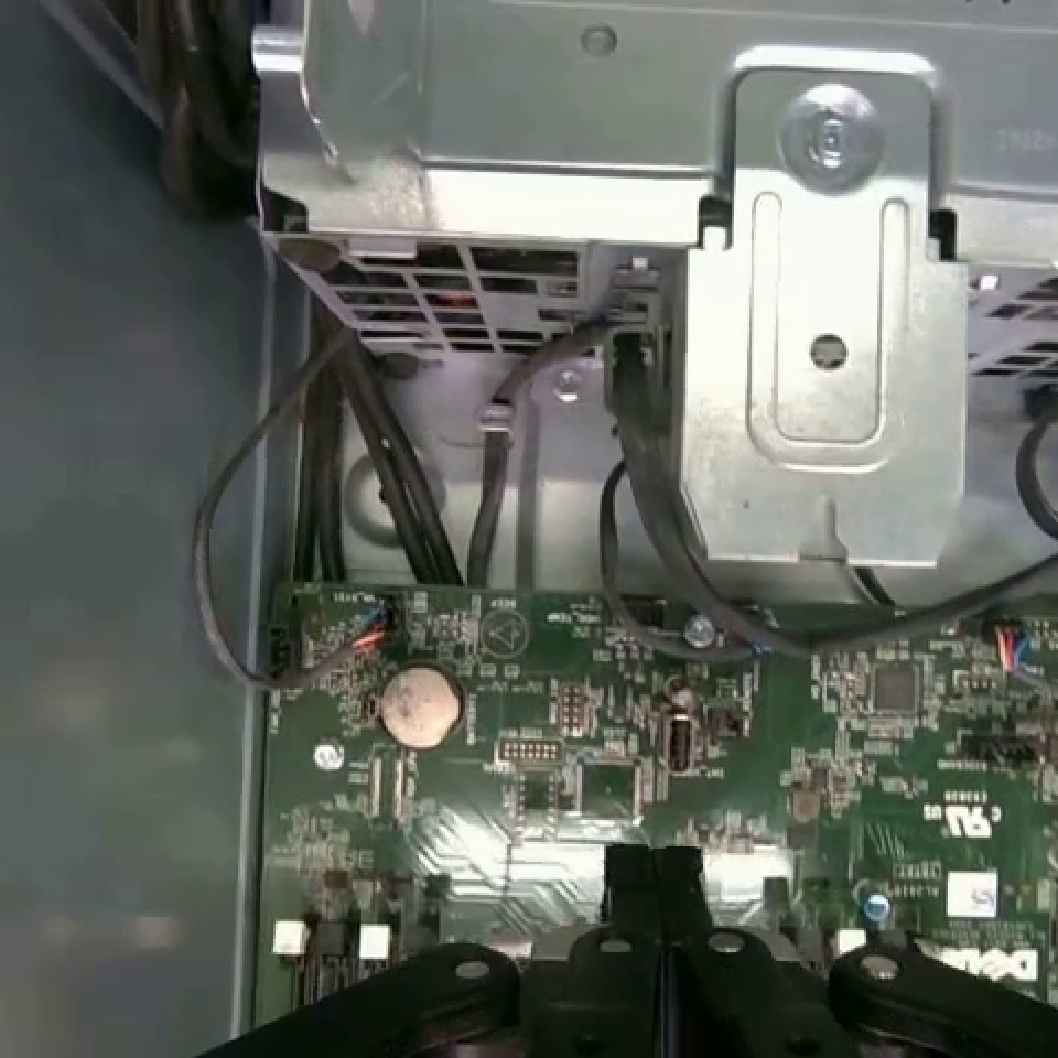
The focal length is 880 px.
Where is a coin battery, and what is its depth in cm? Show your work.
Pixel: (422, 702)
Edge pixels: (390, 736), (454, 672)
Span in pixels = √((454 - 390)² + (736 - 672)²) = 91 px
Real span ≈ 2.3 cm
Distance = focal length · real span / span in pixels = 880 · 2.3 / 91 = 22.2 cm
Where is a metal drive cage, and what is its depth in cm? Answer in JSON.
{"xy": [827, 331], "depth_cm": 14.7}
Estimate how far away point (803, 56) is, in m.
0.148
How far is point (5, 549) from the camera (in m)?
0.117
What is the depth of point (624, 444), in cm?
16.0
